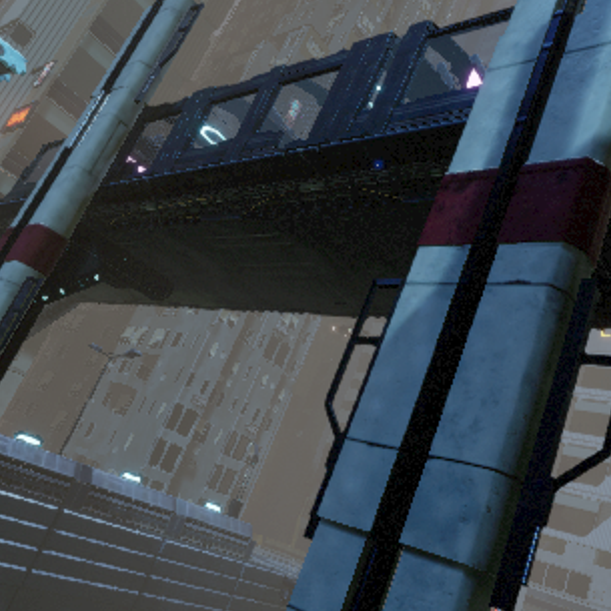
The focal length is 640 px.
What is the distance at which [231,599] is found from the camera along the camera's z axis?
124 ft

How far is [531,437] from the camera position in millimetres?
5873

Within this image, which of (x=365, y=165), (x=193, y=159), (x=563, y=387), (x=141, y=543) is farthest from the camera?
(x=141, y=543)

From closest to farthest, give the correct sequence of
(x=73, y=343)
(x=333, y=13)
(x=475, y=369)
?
1. (x=475, y=369)
2. (x=73, y=343)
3. (x=333, y=13)

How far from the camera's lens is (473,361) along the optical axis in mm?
6458

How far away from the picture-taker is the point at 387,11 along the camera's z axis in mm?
67241

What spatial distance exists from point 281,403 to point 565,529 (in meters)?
37.0

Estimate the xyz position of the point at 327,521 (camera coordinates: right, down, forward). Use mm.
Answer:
(258, 2313, 6715)

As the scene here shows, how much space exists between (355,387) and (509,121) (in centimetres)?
7101

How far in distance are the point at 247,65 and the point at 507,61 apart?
62170 millimetres

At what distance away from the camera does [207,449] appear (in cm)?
5520

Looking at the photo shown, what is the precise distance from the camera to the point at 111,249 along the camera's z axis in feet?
63.1

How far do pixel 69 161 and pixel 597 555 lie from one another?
68404 mm

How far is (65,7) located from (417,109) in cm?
4763

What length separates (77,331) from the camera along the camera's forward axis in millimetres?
64742

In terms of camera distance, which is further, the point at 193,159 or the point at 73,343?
the point at 73,343

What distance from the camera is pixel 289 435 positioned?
3000 inches

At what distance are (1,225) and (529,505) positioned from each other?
22.6m

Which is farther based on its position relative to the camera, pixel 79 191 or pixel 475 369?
pixel 79 191

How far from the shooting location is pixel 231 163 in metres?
14.2

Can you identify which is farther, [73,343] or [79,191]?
[73,343]

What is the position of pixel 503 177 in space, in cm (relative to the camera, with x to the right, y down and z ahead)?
(234, -149, 735)

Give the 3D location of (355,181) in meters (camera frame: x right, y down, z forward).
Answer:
(0.98, -2.24, 11.90)
